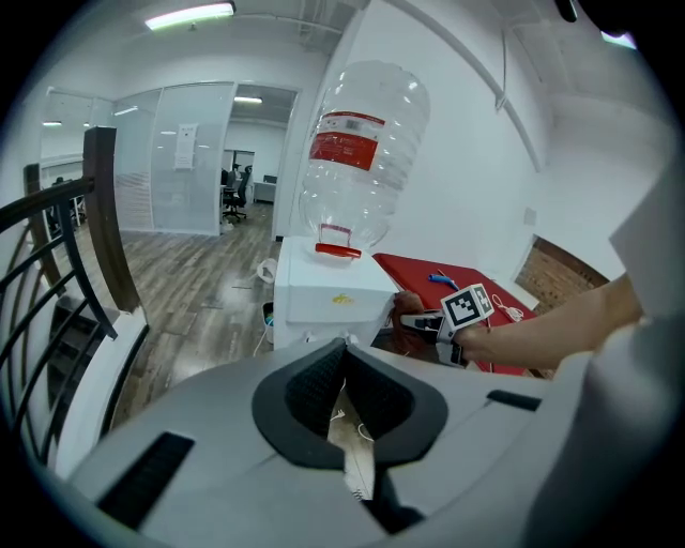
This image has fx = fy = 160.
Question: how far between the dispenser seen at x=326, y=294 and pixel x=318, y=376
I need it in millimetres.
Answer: 253 mm

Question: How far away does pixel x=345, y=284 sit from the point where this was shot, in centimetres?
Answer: 33.7 cm

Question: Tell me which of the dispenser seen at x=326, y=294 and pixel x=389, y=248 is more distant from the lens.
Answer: pixel x=389, y=248

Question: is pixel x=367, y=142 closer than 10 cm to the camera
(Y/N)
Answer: N

